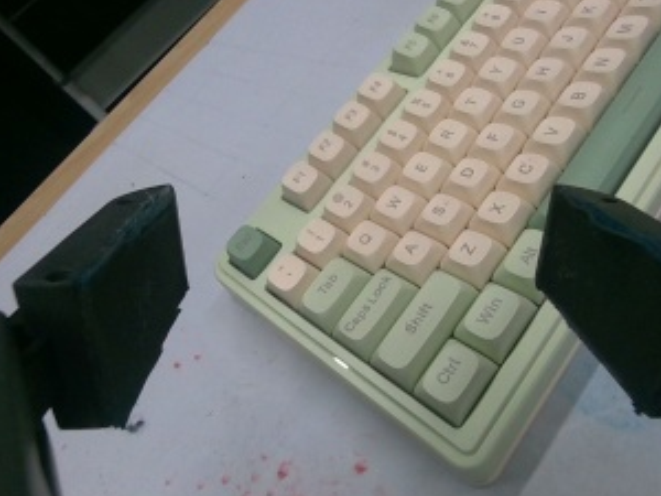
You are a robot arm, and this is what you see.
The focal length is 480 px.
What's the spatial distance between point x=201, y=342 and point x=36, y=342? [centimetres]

17.4

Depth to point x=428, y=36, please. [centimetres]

23.0

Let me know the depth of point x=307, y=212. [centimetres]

21.3

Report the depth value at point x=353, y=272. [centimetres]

18.1

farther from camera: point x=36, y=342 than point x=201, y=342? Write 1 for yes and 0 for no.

0

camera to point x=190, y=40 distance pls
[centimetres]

48.1

